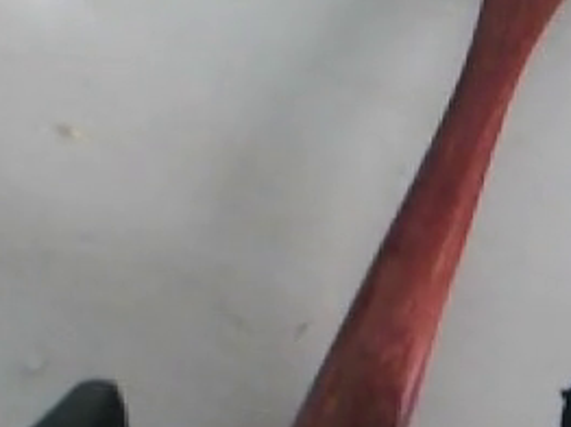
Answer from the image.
- Tell me the distance from the viewpoint to the spot at pixel [251, 286].
[A] 6.2 in
[B] 9.5 in
[C] 14.6 in
- [A]
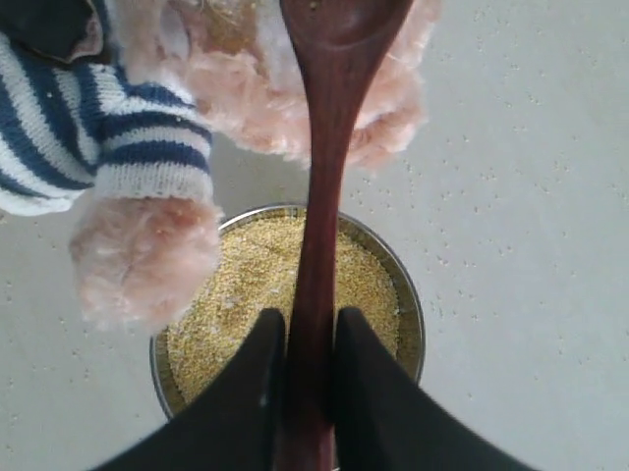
- Tell me the distance from the viewpoint to the spot at pixel [405, 330].
[A] 18.0 in
[B] 10.3 in
- [B]
